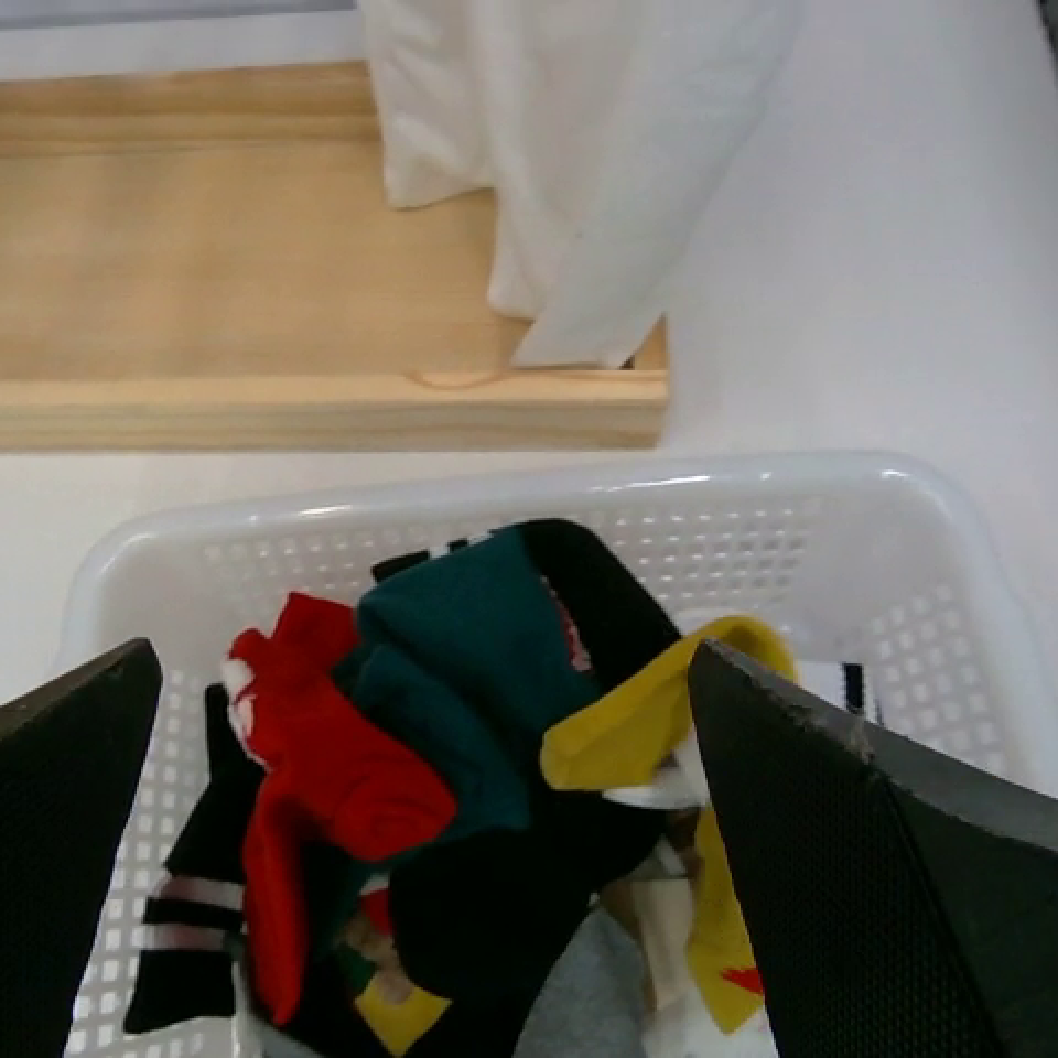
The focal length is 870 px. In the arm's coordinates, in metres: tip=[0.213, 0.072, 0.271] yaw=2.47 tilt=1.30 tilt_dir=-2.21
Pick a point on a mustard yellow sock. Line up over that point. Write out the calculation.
Mustard yellow sock: pixel (613, 743)
Going straight down, the gripper lands at: (476, 789)
Gap right in the picture ~ 0.048 m
Gap up in the picture ~ 0.017 m
Picture right, in the arm's axes = (cos(yaw), sin(yaw)) = (cos(2.47), sin(2.47)) = (-0.783, 0.622)
Picture up, in the arm's axes = (-sin(yaw), cos(yaw)) = (-0.622, -0.783)
Move = gap right * picture right + gap up * picture up = 0.048 * (-0.783, 0.622) + 0.017 * (-0.622, -0.783) = (-0.048, 0.017) m
Goal = tip + move = (0.213, 0.072) + (-0.048, 0.017) = (0.165, 0.089) m
Length of the move = sqrt((-0.048)**2 + 0.017**2) = 0.051 m
Lined up already (within 0.02 m)? 0.051 >= 0.02, so no
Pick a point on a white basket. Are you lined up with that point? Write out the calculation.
White basket: pixel (854, 552)
Going straight down, the gripper lands at: (476, 789)
Gap right in the picture ~ 0.152 m
Gap up in the picture ~ 0.097 m
Picture right, in the arm's axes = (cos(yaw), sin(yaw)) = (cos(2.47), sin(2.47)) = (-0.783, 0.622)
Picture up, in the arm's axes = (-sin(yaw), cos(yaw)) = (-0.622, -0.783)
Move = gap right * picture right + gap up * picture up = 0.152 * (-0.783, 0.622) + 0.097 * (-0.622, -0.783) = (-0.179, 0.019) m
Goal = tip + move = (0.213, 0.072) + (-0.179, 0.019) = (0.034, 0.091) m
Length of the move = sqrt((-0.179)**2 + 0.019**2) = 0.180 m
Lined up (within 0.02 m)? 0.180 >= 0.02, so no
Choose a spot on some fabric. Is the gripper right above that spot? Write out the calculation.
Fabric: pixel (192, 915)
Going straight down, the gripper lands at: (476, 789)
Gap right in the picture ~ -0.115 m
Gap up in the picture ~ -0.039 m
Picture right, in the arm's axes = (cos(yaw), sin(yaw)) = (cos(2.47), sin(2.47)) = (-0.783, 0.622)
Picture up, in the arm's axes = (-sin(yaw), cos(yaw)) = (-0.622, -0.783)
Move = gap right * picture right + gap up * picture up = -0.115 * (-0.783, 0.622) + (-0.039) * (-0.622, -0.783) = (0.114, -0.041) m
Goal = tip + move = (0.213, 0.072) + (0.114, -0.041) = (0.327, 0.031) m
Length of the move = sqrt(0.114**2 + (-0.041)**2) = 0.121 m
Lined up (within 0.02 m)? 0.121 >= 0.02, so no
